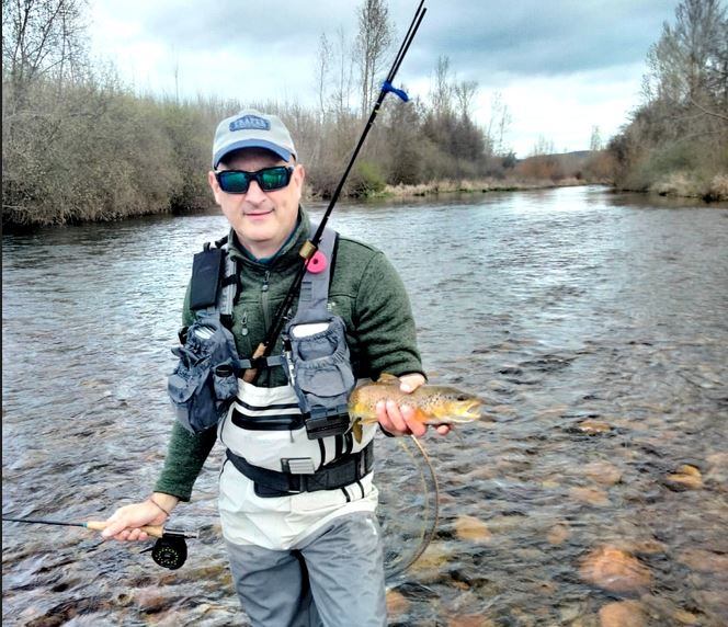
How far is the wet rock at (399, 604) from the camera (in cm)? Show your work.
Opposite edges: (396, 590), (396, 622)
Actual span ≈ 15.8 cm
Span in the image = 622 - 590 = 32 px
Focal length ≈ 670 px
Distance = focal length × actual span / span in the image = 670 × 15.8 / 32 = 330.8 cm
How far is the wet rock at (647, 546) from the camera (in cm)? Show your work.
Opposite edges: (624, 549), (665, 545)
Actual span ≈ 22.6 cm
Span in the image = √((665 - 624)² + (549 - 545)²) = 41 px
Distance = focal length × actual span / span in the image = 670 × 22.6 / 41 = 369.3 cm
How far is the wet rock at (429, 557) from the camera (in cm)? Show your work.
Opposite edges: (410, 567), (451, 549)
Actual span ≈ 24.4 cm
Span in the image = √((451 - 410)² + (567 - 549)²) = 45 px
Distance = focal length × actual span / span in the image = 670 × 24.4 / 45 = 363.3 cm
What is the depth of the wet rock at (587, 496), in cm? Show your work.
Opposite edges: (570, 489), (609, 502)
Actual span ≈ 26.0 cm
Span in the image = √((609 - 570)² + (502 - 489)²) = 41 px
Distance = focal length × actual span / span in the image = 670 × 26.0 / 41 = 424.9 cm
